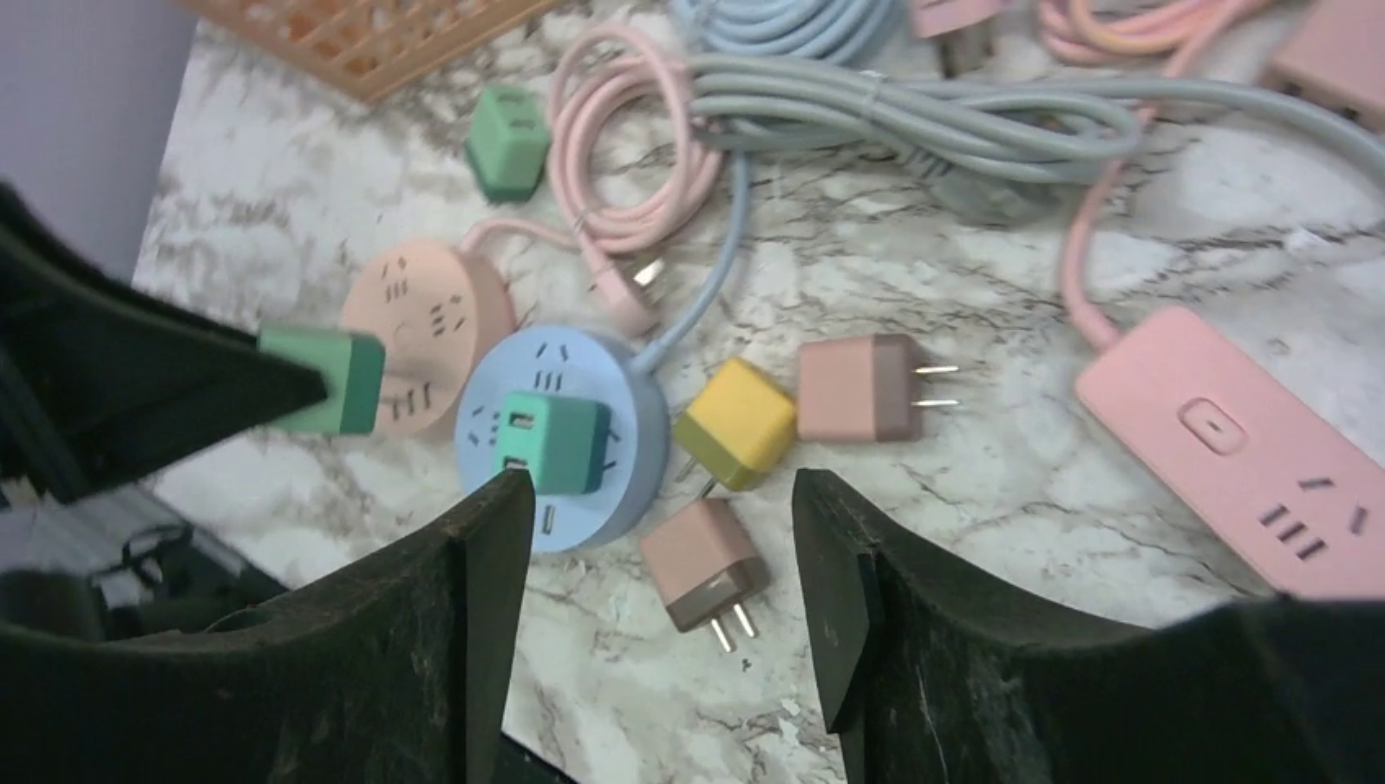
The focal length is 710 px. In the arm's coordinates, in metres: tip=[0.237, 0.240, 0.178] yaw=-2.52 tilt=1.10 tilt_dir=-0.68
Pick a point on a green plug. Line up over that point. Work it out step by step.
Green plug: at (358, 386)
Going straight down, the gripper lands at: (860, 493)
Gap right in the picture: about -0.177 m
Gap up in the picture: about 0.045 m
Picture right, in the arm's axes = (cos(yaw), sin(yaw)) = (cos(-2.52), sin(-2.52)) = (-0.813, -0.582)
Picture up, in the arm's axes = (-sin(yaw), cos(yaw)) = (0.582, -0.813)
Move = gap right * picture right + gap up * picture up = -0.177 * (-0.813, -0.582) + 0.045 * (0.582, -0.813) = (0.170, 0.066) m
New position = tip + move = (0.237, 0.240) + (0.170, 0.066) = (0.407, 0.306) m
Distance to move = sqrt(0.170^2 + 0.066^2) = 0.182 m
Lined up to begin with (within 0.02 m)? 0.182 >= 0.02, so no
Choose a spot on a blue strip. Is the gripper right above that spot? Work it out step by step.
Blue strip: at (639, 441)
Going straight down, the gripper lands at: (860, 493)
Gap right in the picture: about -0.088 m
Gap up in the picture: about 0.023 m
Picture right, in the arm's axes = (cos(yaw), sin(yaw)) = (cos(-2.52), sin(-2.52)) = (-0.813, -0.582)
Picture up, in the arm's axes = (-sin(yaw), cos(yaw)) = (0.582, -0.813)
Move = gap right * picture right + gap up * picture up = -0.088 * (-0.813, -0.582) + 0.023 * (0.582, -0.813) = (0.085, 0.033) m
New position = tip + move = (0.237, 0.240) + (0.085, 0.033) = (0.322, 0.273) m
Distance to move = sqrt(0.085^2 + 0.033^2) = 0.091 m
Lined up (within 0.02 m)? 0.091 >= 0.02, so no
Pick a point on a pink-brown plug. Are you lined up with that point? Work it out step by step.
Pink-brown plug: at (706, 564)
Going straight down, the gripper lands at: (860, 493)
Gap right in the picture: about -0.058 m
Gap up in the picture: about -0.028 m
Picture right, in the arm's axes = (cos(yaw), sin(yaw)) = (cos(-2.52), sin(-2.52)) = (-0.813, -0.582)
Picture up, in the arm's axes = (-sin(yaw), cos(yaw)) = (0.582, -0.813)
Move = gap right * picture right + gap up * picture up = -0.058 * (-0.813, -0.582) + (-0.028) * (0.582, -0.813) = (0.031, 0.057) m
New position = tip + move = (0.237, 0.240) + (0.031, 0.057) = (0.268, 0.297) m
Distance to move = sqrt(0.031^2 + 0.057^2) = 0.065 m
Lined up (within 0.02 m)? 0.065 >= 0.02, so no
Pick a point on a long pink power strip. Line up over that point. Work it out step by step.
Long pink power strip: at (1243, 443)
Going straight down, the gripper lands at: (860, 493)
Gap right in the picture: about 0.127 m
Gap up in the picture: about 0.012 m
Picture right, in the arm's axes = (cos(yaw), sin(yaw)) = (cos(-2.52), sin(-2.52)) = (-0.813, -0.582)
Picture up, in the arm's axes = (-sin(yaw), cos(yaw)) = (0.582, -0.813)
Move = gap right * picture right + gap up * picture up = 0.127 * (-0.813, -0.582) + 0.012 * (0.582, -0.813) = (-0.096, -0.084) m
New position = tip + move = (0.237, 0.240) + (-0.096, -0.084) = (0.141, 0.156) m
Distance to move = sqrt((-0.096)^2 + (-0.084)^2) = 0.128 m
Lined up to begin with (within 0.02 m)? 0.128 >= 0.02, so no
